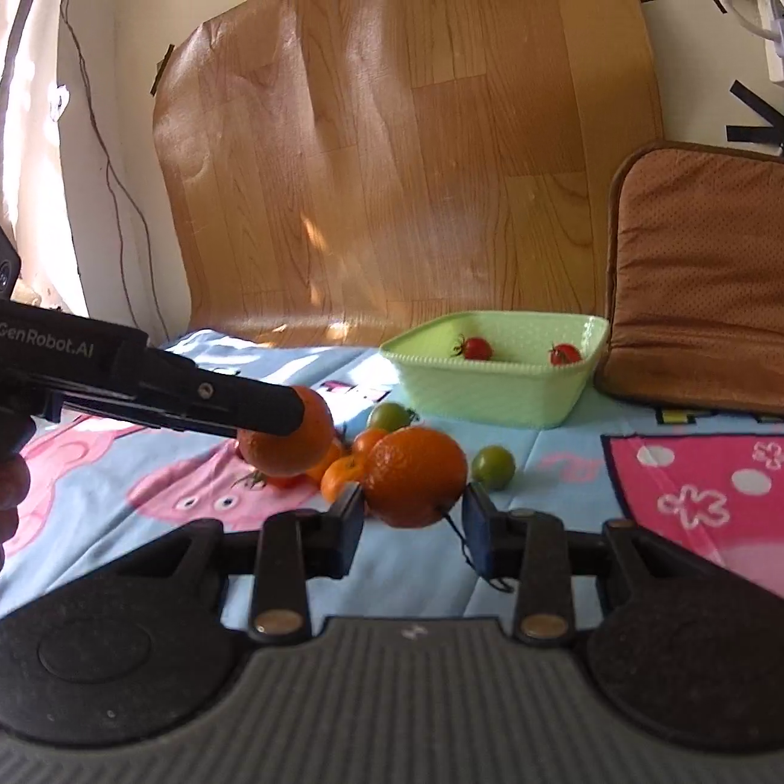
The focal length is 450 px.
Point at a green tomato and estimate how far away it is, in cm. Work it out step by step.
Position in the image: (494, 465)
Opposite edges: (476, 454), (511, 481)
Span in the image = sqrt((511 - 476)^2 + (481 - 454)^2) = 44 px
Physical span ≈ 2.6 cm
Depth = focal length * physical span / span in the image = 450 * 2.6 / 44 = 26.6 cm
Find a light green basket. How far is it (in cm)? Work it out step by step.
Position in the image: (482, 389)
Opposite edges: (392, 363), (592, 374)
Span in the image = sqrt((592 - 392)^2 + (374 - 363)^2) = 200 px
Physical span ≈ 15.1 cm
Depth = focal length * physical span / span in the image = 450 * 15.1 / 200 = 34.0 cm
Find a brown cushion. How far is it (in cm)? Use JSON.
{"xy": [748, 272], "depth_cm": 35.7}
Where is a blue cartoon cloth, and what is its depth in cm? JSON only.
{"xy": [723, 495], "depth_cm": 21.0}
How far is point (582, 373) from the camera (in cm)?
29.9
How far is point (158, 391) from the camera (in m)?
0.125
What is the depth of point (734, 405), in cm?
28.6
